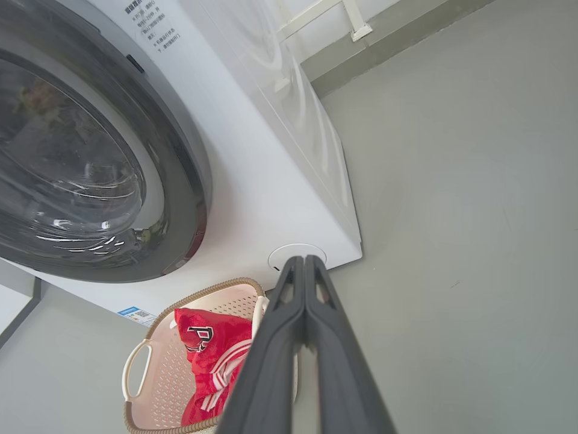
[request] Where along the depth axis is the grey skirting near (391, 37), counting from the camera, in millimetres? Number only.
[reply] 834
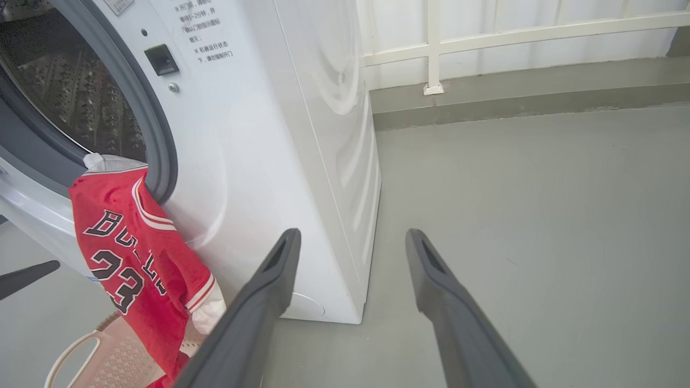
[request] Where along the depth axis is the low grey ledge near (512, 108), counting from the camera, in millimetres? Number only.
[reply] 787
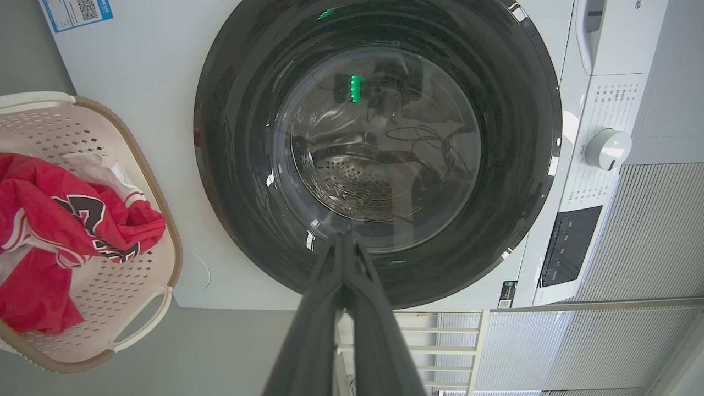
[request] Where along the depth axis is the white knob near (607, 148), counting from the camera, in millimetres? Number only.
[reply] 321
